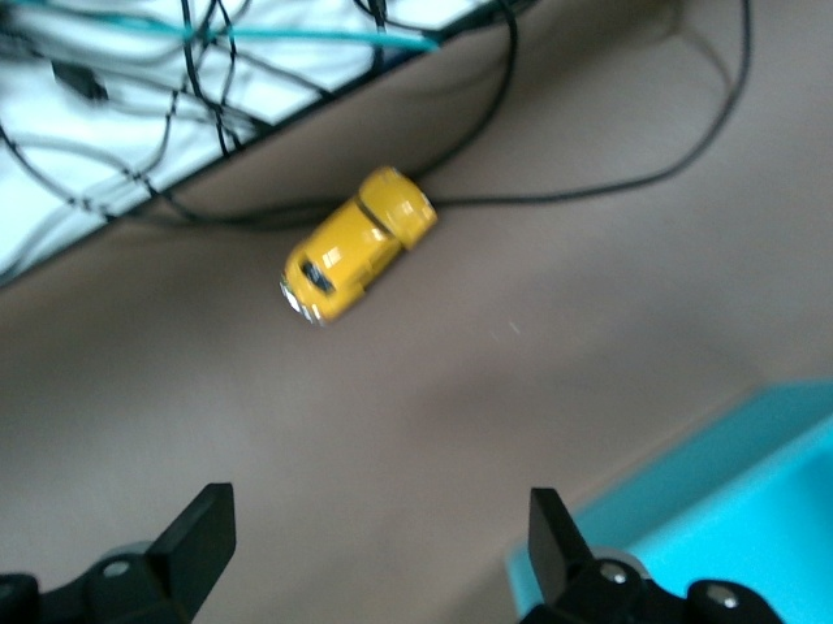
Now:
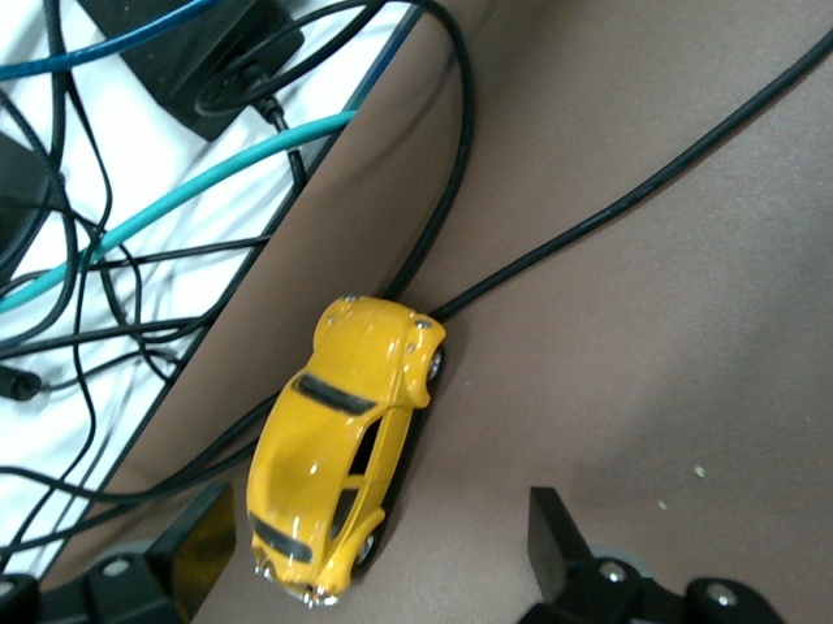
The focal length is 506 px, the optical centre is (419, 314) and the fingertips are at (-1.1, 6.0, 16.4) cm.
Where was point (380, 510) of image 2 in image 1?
[363, 290]
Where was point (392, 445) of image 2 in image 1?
[388, 260]
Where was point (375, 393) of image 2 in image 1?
[395, 229]
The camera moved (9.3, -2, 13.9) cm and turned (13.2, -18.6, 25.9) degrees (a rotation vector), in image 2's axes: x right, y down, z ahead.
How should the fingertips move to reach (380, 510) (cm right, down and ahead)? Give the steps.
In image 1: (363, 290)
Lens distortion: small
Without the rotation = (363, 290) rotated by (-13.2, 18.6, -25.9) degrees = (547, 395)
Parallax in x = 547 − 380 = 167 px
Pixels from centre = 547 − 419 = 128 px
Depth = (focal length × move right − pixels from centre × move ahead) ÷ parallax = (506 × 9.3 − 128 × 13.9) ÷ 167 = (4705.8 − 1779.2) ÷ 167 = 2926.6 ÷ 167 = 17.5 cm
Right of the camera = (x − centre x) × depth ÷ focal length = (380 − 419) × 17.5 ÷ 506 = -1.3 cm
Down from the camera = (y − centre y) × depth ÷ focal length = (510 − 314) × 17.5 ÷ 506 = 6.8 cm
From the fingertips = (right, down, depth) − fingertips = (-1.3, 6.8, 17.5) − (-1.1, 6.0, 16.4) = (-0.2, 0.8, 1.1) cm
Between the fingers? maybe
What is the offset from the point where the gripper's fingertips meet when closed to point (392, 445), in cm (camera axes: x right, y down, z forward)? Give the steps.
In image 1: (388, 260)
Lens distortion: small
Without the rotation = (388, 260) rotated by (-13.2, 18.6, -25.9) degrees = (556, 356)
Parallax in x = 556 − 392 = 164 px
Pixels from centre = 556 − 419 = 137 px
Depth = (focal length × move right − pixels from centre × move ahead) ÷ parallax = (506 × 9.3 − 137 × 13.9) ÷ 164 = (4705.8 − 1904.3) ÷ 164 = 2801.5 ÷ 164 = 17.1 cm
Right of the camera = (x − centre x) × depth ÷ focal length = (392 − 419) × 17.1 ÷ 506 = -0.9 cm
Down from the camera = (y − centre y) × depth ÷ focal length = (445 − 314) × 17.1 ÷ 506 = 4.4 cm
From the fingertips = (right, down, depth) − fingertips = (-0.9, 4.4, 17.1) − (-1.1, 6.0, 16.4) = (0.2, -1.6, 0.7) cm
Between the fingers? maybe
